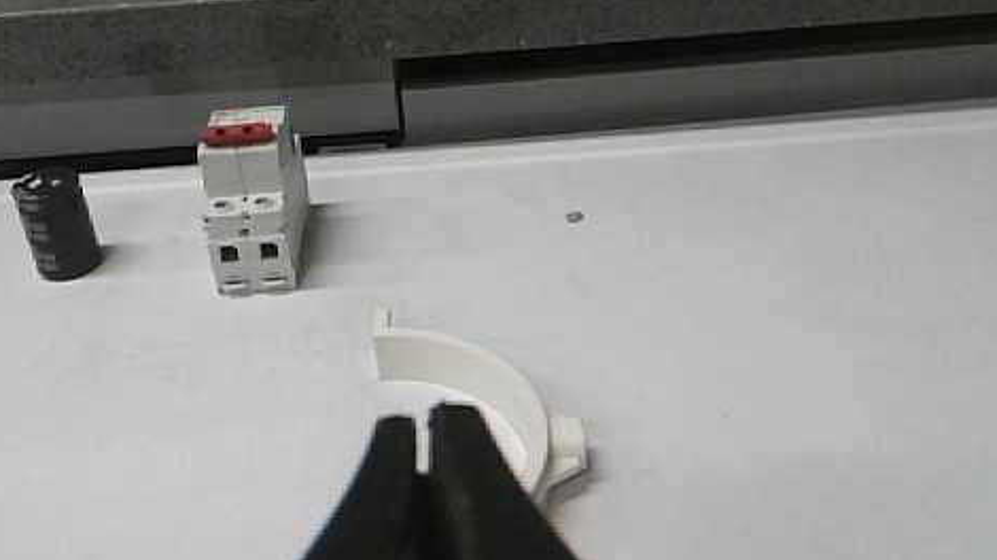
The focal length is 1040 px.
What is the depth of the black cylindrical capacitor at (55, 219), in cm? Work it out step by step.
Real size: about 5.2 cm
Opposite edges: (39, 170), (75, 277)
Apparent size = sqrt((75 - 39)^2 + (277 - 170)^2) = 113 px
Depth = focal length * real size / apparent size = 1040 * 5.2 / 113 = 47.9 cm
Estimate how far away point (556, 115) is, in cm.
58.6
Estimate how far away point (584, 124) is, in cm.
58.8
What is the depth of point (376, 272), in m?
0.477
